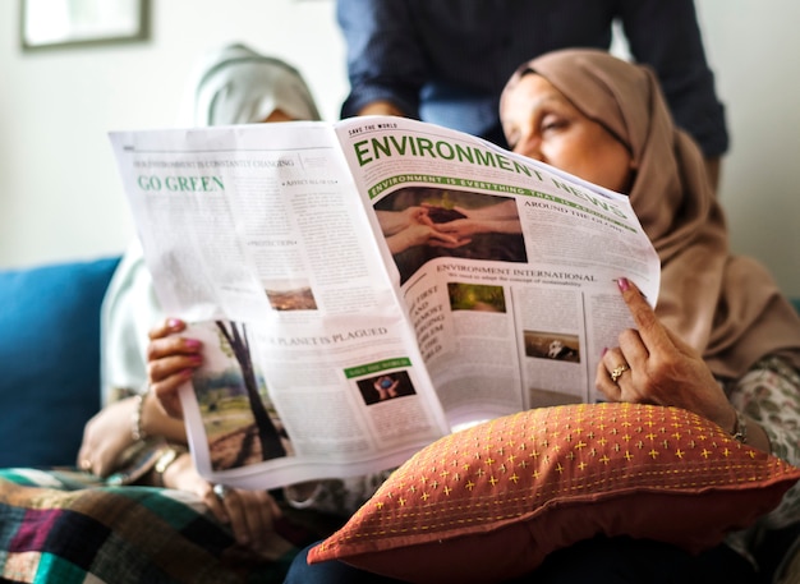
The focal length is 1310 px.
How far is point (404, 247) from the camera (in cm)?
131.2
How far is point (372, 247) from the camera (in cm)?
130.7
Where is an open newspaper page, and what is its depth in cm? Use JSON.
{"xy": [277, 304], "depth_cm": 138.0}
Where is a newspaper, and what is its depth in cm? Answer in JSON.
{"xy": [371, 285], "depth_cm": 133.0}
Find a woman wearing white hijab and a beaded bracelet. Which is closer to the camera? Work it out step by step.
Woman wearing white hijab: pixel (139, 304), depth ≈ 184.6 cm
Beaded bracelet: pixel (138, 421), depth ≈ 160.8 cm
Compare the depths: 160.8 < 184.6
Answer: beaded bracelet
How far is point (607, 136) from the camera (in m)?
1.60
